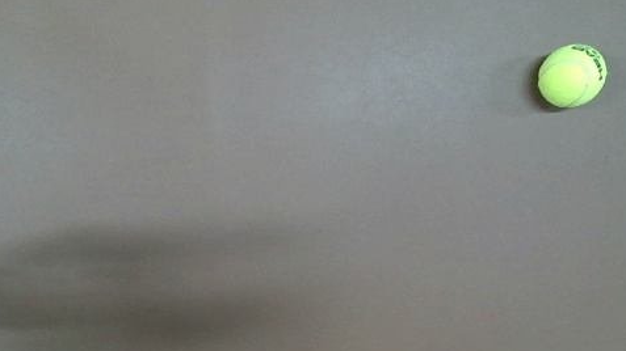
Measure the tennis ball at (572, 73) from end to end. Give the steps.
Real size ≈ 6.5 cm
Endpoints: (572, 45), (572, 106)
Size in pixels = 106 - 45 = 61 px
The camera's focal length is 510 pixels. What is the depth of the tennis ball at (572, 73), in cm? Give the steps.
Distance from the camera = focal length · real size / size in pixels = 510 · 6.5 / 61 = 54.3 cm
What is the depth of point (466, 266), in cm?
63.9
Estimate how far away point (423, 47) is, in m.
0.588
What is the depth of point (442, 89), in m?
0.597
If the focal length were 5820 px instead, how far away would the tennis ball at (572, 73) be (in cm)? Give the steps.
Distance from the camera = focal length · real size / size in pixels = 5820 · 6.5 / 61 = 620.2 cm
